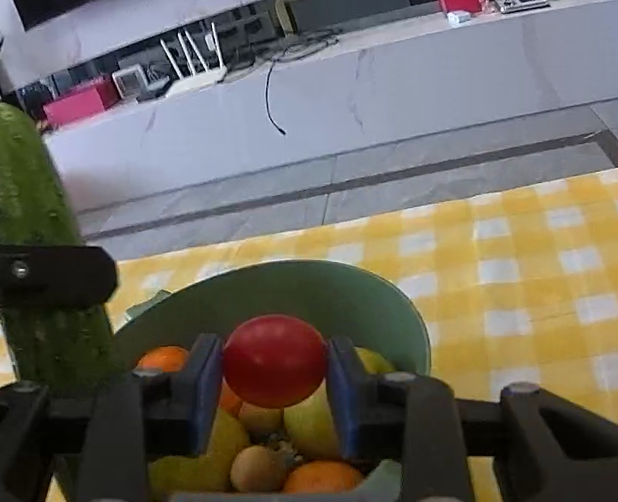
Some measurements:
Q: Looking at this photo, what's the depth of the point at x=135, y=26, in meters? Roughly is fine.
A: 1.81 m
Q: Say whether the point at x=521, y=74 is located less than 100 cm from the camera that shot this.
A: nope
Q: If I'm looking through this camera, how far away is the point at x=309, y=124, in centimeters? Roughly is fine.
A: 167 cm
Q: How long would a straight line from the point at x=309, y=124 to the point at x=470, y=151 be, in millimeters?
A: 487 mm
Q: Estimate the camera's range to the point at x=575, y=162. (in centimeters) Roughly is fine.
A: 127 cm
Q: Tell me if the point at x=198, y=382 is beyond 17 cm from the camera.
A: nope
